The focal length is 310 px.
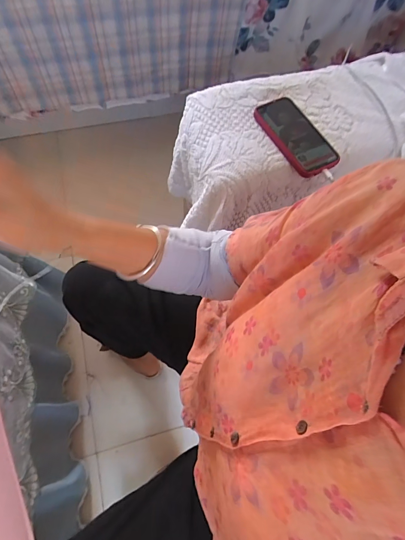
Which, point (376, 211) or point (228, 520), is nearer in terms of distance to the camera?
point (376, 211)

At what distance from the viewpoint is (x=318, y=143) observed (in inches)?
21.71

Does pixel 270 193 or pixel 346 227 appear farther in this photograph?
pixel 270 193

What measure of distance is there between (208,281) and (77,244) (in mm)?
170

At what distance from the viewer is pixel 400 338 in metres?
0.178

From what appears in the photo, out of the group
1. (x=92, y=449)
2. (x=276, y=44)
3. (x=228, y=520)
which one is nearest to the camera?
(x=228, y=520)

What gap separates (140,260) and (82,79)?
0.833 m

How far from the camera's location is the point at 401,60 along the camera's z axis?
634 millimetres

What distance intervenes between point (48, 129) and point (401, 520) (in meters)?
1.527

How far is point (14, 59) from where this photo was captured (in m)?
0.830

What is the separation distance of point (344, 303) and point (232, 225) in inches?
16.86

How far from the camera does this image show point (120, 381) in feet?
2.892

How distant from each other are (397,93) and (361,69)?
0.102m

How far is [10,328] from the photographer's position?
2.101 ft

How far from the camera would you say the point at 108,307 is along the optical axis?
0.543m

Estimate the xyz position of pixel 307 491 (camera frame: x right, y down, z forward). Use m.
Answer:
(0.067, 0.142, 0.201)

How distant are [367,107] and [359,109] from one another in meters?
0.018

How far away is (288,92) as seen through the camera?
0.606 meters

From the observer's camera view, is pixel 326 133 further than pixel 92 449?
No

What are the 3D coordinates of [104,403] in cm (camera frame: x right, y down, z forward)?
(-27.0, 36.8, 86.7)

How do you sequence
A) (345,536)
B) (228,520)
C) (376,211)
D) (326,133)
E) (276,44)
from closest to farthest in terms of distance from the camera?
(345,536) → (376,211) → (228,520) → (326,133) → (276,44)

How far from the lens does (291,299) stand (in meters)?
0.261

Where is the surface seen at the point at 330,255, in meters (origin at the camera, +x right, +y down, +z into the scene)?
(0.097, -0.011, 0.239)
